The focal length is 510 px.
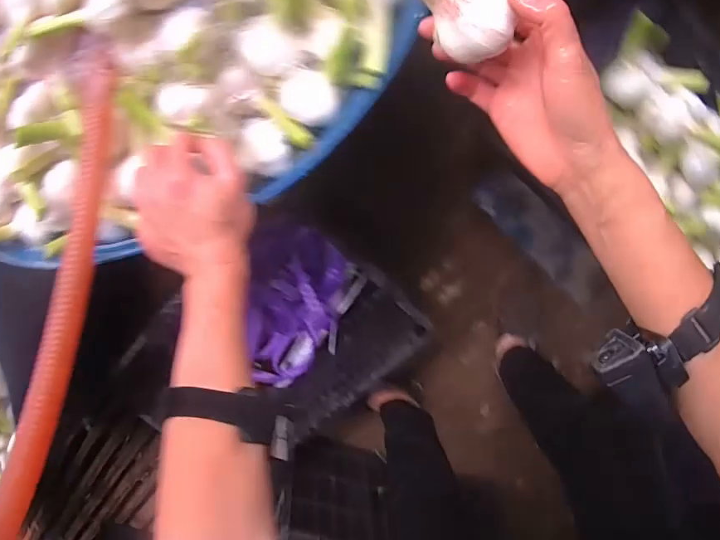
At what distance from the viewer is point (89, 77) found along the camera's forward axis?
392 millimetres

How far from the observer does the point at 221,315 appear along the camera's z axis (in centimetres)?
34.3

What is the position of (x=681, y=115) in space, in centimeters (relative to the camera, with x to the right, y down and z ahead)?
(37.8, -19.3, 50.3)

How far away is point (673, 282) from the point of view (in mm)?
262

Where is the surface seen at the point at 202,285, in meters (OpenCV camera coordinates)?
(-0.114, 0.010, 0.356)

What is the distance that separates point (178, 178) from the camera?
0.36 metres

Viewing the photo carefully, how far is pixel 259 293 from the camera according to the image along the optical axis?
34.22 inches

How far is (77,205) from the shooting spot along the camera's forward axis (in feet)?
1.26

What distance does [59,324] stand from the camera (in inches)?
13.38

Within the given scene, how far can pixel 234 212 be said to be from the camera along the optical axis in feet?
1.21

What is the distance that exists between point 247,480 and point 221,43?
348 millimetres

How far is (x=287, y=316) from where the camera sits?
34.23 inches

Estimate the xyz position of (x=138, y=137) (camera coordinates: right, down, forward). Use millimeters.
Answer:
(-206, -122, 426)

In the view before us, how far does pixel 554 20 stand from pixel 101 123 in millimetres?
373
